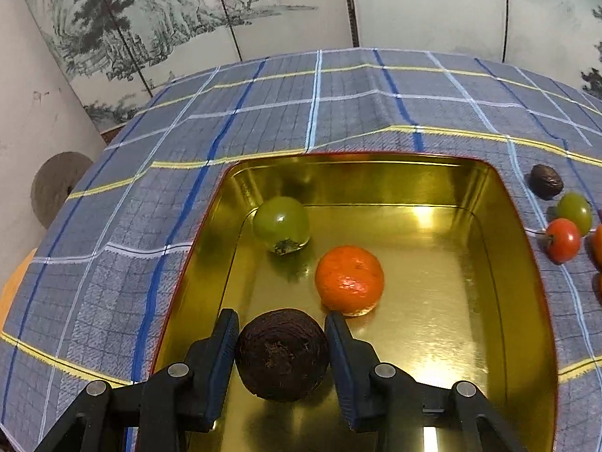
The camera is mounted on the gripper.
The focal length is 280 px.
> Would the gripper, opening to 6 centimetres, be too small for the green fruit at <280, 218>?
Nope.
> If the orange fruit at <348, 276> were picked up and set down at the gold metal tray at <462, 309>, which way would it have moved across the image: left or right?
Right.
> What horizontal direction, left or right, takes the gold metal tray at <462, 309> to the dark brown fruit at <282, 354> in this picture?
Left.
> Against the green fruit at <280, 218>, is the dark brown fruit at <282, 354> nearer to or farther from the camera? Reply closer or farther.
Closer.
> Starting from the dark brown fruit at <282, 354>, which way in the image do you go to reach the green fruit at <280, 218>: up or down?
Up.
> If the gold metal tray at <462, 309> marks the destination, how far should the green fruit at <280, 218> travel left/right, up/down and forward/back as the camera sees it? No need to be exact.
Right 11 centimetres, then down 5 centimetres, then back 3 centimetres.
